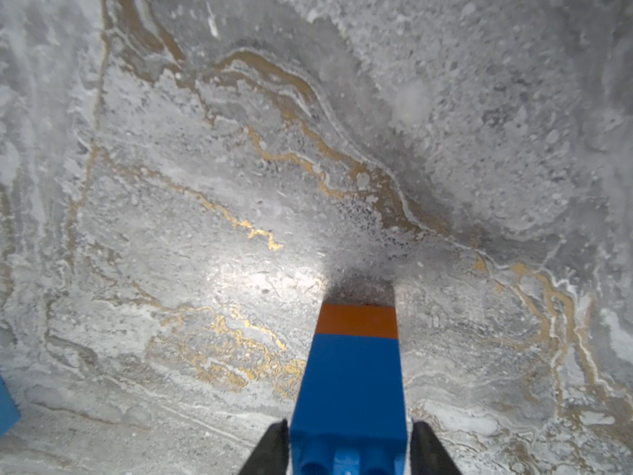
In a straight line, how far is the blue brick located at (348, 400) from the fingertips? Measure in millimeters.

13 millimeters.

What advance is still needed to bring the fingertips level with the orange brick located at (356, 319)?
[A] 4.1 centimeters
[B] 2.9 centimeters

A

